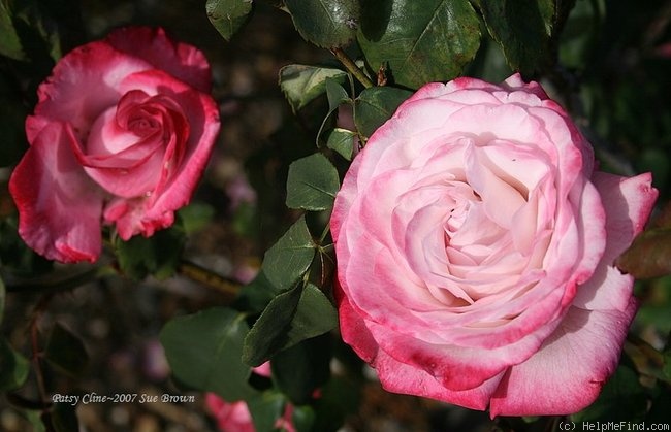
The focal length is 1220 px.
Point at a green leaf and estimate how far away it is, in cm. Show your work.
Location: (209, 352)
Endpoints: (179, 317), (248, 397)
Span in the image = √((248 - 179)² + (397 - 317)²) = 106 px
Actual span ≈ 4.7 cm
Depth = focal length × actual span / span in the image = 1220 × 4.7 / 106 = 54.1 cm
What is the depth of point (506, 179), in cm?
39.9
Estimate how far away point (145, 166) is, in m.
0.476
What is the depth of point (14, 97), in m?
0.521
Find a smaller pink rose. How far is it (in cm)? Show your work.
Location: (115, 142)
Endpoints: (38, 252), (183, 43)
Span in the image = √((183 - 38)² + (252 - 43)²) = 254 px
Actual span ≈ 9.9 cm
Depth = focal length × actual span / span in the image = 1220 × 9.9 / 254 = 47.6 cm
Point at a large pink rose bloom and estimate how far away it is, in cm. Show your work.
Location: (486, 252)
Endpoints: (440, 85), (533, 412)
Span in the image = √((533 - 440)² + (412 - 85)²) = 340 px
Actual span ≈ 11.0 cm
Depth = focal length × actual span / span in the image = 1220 × 11.0 / 340 = 39.5 cm
